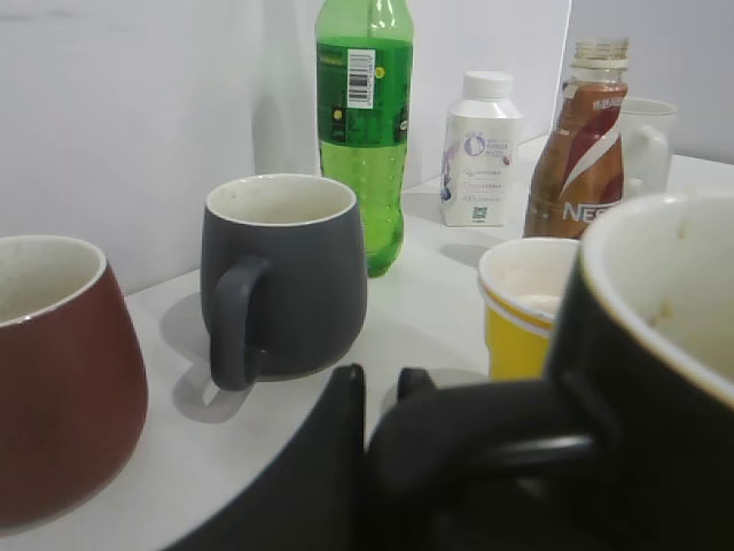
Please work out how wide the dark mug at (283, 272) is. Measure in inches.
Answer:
3.3 inches
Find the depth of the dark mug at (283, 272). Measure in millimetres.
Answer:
263 millimetres
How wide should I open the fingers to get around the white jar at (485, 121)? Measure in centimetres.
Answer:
5.6 centimetres
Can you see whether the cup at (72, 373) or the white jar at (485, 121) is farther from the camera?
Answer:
The white jar
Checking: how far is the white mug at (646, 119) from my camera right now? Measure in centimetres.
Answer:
49.4 centimetres
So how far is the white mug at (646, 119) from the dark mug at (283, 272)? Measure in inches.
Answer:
15.1 inches
